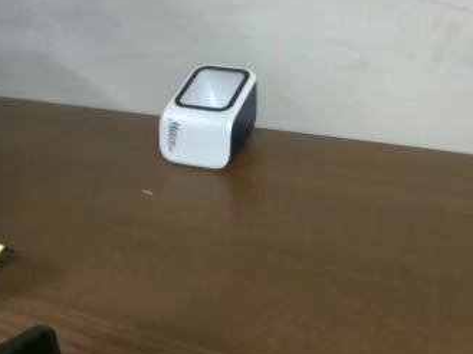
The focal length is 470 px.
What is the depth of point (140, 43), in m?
0.650
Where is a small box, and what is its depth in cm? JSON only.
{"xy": [209, 115], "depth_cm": 53.0}
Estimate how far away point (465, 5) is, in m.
0.518
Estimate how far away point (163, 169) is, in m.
0.546
